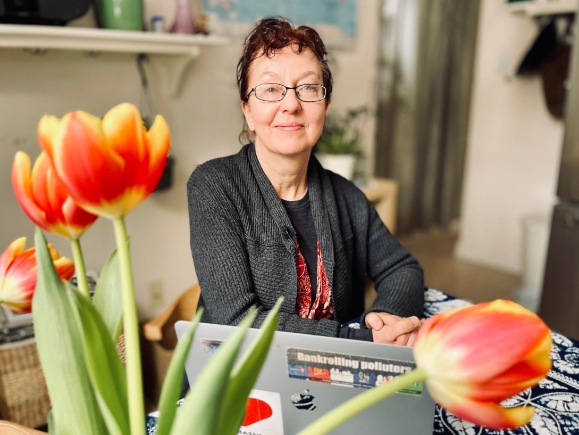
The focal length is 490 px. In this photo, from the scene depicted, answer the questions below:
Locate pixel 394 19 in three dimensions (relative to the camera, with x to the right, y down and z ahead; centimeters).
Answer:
(75, -140, 349)

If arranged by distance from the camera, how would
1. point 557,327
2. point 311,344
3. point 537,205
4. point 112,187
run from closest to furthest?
point 112,187, point 311,344, point 557,327, point 537,205

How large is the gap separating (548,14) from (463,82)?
1.05 meters

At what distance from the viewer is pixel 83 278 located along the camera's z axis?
0.42 metres

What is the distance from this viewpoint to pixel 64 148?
1.08 ft

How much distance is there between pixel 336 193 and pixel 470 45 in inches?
129

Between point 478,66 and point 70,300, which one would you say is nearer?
point 70,300

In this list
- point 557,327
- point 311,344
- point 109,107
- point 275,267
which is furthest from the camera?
point 557,327

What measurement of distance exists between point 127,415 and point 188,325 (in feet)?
0.48

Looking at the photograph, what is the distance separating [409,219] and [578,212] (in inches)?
71.8

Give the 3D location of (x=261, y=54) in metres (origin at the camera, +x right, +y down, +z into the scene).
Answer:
(-0.06, -0.35, 1.05)

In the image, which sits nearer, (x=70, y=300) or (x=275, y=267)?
(x=70, y=300)

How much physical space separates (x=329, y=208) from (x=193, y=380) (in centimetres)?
63

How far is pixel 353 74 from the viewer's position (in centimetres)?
287

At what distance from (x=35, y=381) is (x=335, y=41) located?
214 centimetres

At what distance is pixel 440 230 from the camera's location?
431cm

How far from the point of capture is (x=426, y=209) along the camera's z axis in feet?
13.5

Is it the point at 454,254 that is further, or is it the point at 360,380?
the point at 454,254

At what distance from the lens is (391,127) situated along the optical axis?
373cm

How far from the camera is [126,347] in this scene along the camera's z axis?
1.21 ft

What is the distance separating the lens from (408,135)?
375 centimetres

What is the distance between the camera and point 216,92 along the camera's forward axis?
88.7 inches

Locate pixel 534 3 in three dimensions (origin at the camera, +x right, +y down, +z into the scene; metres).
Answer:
(1.41, -1.23, 2.84)
